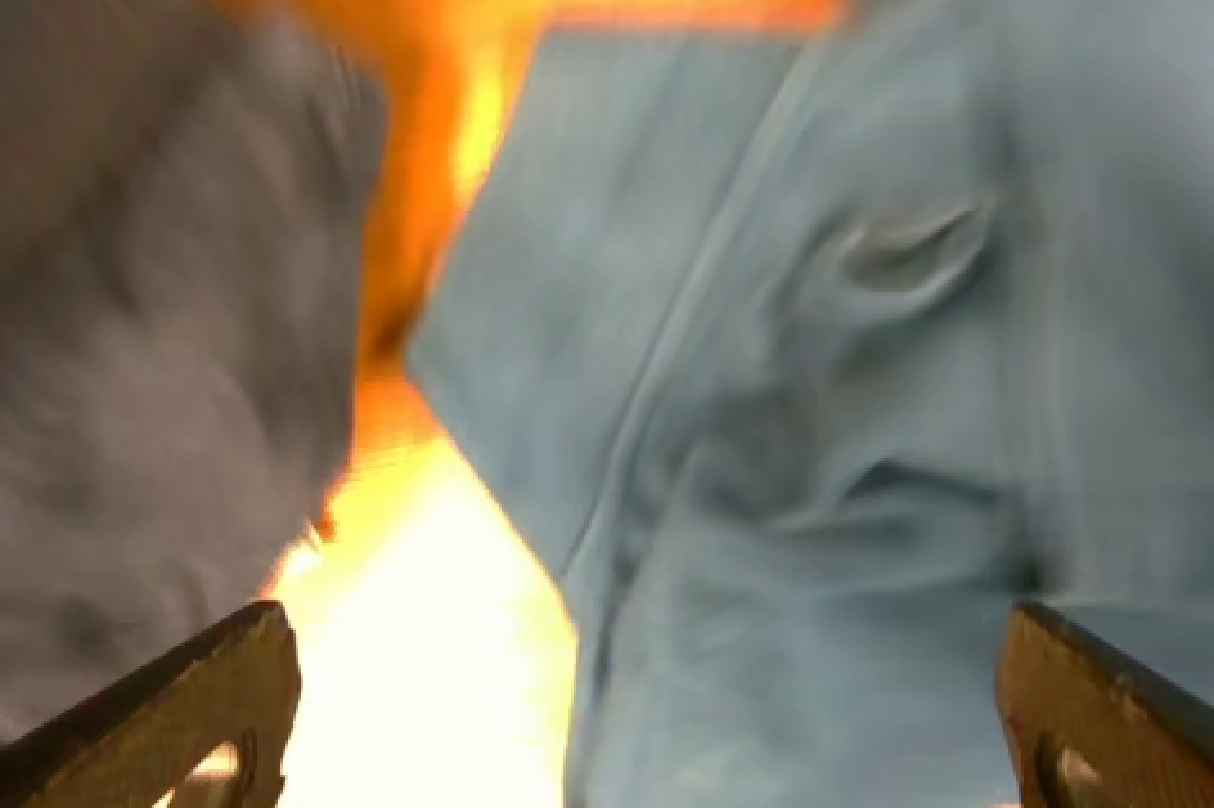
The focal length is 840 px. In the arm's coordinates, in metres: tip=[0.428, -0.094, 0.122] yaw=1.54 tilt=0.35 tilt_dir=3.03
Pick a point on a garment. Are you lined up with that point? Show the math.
Garment: pixel (947, 317)
Where the gripper would land: (637, 415)
Gap right in the picture ≈ 0.085 m
Gap up in the picture ≈ 0.028 m
Picture right, in the arm's axes = (cos(yaw), sin(yaw)) = (cos(1.54), sin(1.54)) = (0.031, 1.000)
Picture up, in the arm's axes = (-sin(yaw), cos(yaw)) = (-1.000, 0.031)
Move = gap right × picture right + gap up × picture up = 0.085 × (0.031, 1.000) + 0.028 × (-1.000, 0.031) = (-0.025, 0.086) m
Goal = tip + move = (0.428, -0.094) + (-0.025, 0.086) = (0.403, -0.008) m
Length of the move = √((-0.025)² + 0.086²) = 0.090 m
Lined up (within 0.02 m)? 0.090 ≥ 0.02, so no
